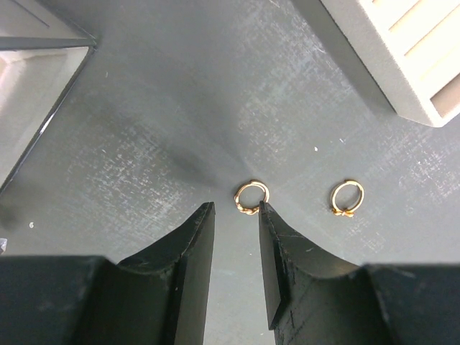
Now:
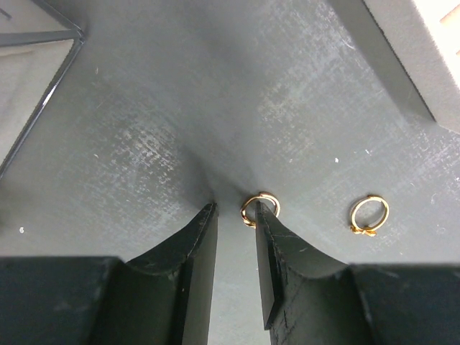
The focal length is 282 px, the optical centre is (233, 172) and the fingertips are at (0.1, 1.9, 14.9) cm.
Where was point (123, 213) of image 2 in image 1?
[127, 204]
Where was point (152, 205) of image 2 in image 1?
[154, 196]
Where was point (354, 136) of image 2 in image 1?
[330, 127]
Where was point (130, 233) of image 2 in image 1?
[133, 223]
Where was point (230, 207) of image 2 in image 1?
[224, 196]
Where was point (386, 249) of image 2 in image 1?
[364, 229]
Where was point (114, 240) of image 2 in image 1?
[119, 231]
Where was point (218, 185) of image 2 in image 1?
[213, 175]
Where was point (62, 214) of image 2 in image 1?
[71, 208]
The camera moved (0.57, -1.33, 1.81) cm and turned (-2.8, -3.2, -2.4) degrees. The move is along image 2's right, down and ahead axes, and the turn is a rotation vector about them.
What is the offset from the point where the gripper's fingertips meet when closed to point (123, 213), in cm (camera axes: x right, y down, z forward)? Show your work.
Same point in image 1: (127, 204)
Lens distortion: small
Without the rotation = (127, 204) rotated by (2.8, 3.2, 2.4) degrees = (144, 186)
Disparity in y = 186 - 213 = -27 px
Pixels from centre = 186 - 172 = 14 px
Depth = (focal length * move down - pixels from centre * move ahead) / disparity = (282 * (-1.33) - 14 * 1.81) / (-27) = (-375.06 - 25.34) / (-27) = -400.4 / (-27) = 14.8 cm
Right of the camera = (x - centre x) * depth / focal length = (123 - 233) * 14.8 / 282 = -5.8 cm
Down from the camera = (y - centre y) * depth / focal length = (213 - 172) * 14.8 / 282 = 2.2 cm
Offset = (right, down, depth) - fingertips = (-5.8, 2.2, 14.8) - (0.1, 1.9, 14.9) = (-5.9, 0.3, -0.1) cm
Between the fingers? no
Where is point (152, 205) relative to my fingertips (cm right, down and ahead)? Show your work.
Same point in image 1: (154, 196)
Lens distortion: small
Without the rotation = (154, 196) rotated by (2.8, 3.2, 2.4) degrees = (170, 179)
Disparity in y = 179 - 205 = -26 px
Pixels from centre = 179 - 172 = 7 px
Depth = (focal length * move down - pixels from centre * move ahead) / disparity = (282 * (-1.33) - 7 * 1.81) / (-26) = (-375.06 - 12.67) / (-26) = -387.73 / (-26) = 14.9 cm
Right of the camera = (x - centre x) * depth / focal length = (152 - 233) * 14.9 / 282 = -4.3 cm
Down from the camera = (y - centre y) * depth / focal length = (205 - 172) * 14.9 / 282 = 1.7 cm
Offset = (right, down, depth) - fingertips = (-4.3, 1.7, 14.9) - (0.1, 1.9, 14.9) = (-4.4, -0.2, 0.0) cm
Between the fingers? maybe
